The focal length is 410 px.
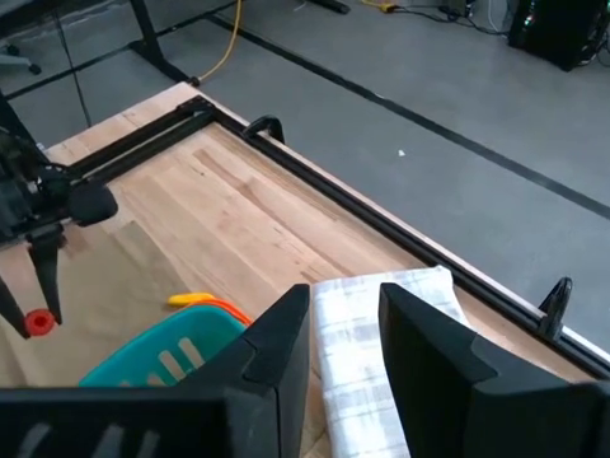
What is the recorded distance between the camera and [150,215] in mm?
724

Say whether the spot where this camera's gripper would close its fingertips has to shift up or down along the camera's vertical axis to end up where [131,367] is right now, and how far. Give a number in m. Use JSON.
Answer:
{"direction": "down", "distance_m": 0.136}

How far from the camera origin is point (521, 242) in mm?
1799

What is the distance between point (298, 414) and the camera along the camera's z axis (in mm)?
82

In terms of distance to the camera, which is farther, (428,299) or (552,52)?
(552,52)

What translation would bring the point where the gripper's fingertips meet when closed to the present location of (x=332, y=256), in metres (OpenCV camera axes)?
(0.030, 0.024, 0.532)

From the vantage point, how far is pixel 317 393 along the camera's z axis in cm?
50.6

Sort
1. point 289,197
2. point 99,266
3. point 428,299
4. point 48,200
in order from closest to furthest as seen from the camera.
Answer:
1. point 48,200
2. point 428,299
3. point 99,266
4. point 289,197

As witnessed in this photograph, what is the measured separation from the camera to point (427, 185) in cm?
205.7

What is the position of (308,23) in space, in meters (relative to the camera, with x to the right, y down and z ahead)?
(0.025, -1.645, 3.308)

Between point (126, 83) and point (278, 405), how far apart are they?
3178 mm

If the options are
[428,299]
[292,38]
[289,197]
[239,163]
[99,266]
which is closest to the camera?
[428,299]

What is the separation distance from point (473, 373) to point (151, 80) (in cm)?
312.1

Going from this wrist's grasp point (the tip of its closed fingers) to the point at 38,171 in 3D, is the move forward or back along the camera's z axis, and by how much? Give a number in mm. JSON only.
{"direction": "forward", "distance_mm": 249}

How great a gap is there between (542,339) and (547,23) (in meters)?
2.884

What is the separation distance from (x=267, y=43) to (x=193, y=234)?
9.283 feet

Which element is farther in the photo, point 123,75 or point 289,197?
point 123,75

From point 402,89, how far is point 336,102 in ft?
1.442

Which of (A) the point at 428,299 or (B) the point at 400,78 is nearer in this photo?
(A) the point at 428,299

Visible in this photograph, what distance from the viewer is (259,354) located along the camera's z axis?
6.8cm

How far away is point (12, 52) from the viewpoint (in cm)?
308.3

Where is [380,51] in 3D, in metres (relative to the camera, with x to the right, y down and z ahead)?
(0.541, -1.269, 2.950)

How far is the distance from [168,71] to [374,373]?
284.9 centimetres

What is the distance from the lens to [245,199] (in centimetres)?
73.5

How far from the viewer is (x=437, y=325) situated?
79 millimetres

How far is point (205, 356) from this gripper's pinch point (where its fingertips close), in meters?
0.465

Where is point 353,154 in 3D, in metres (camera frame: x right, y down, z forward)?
(0.265, -0.402, 2.243)
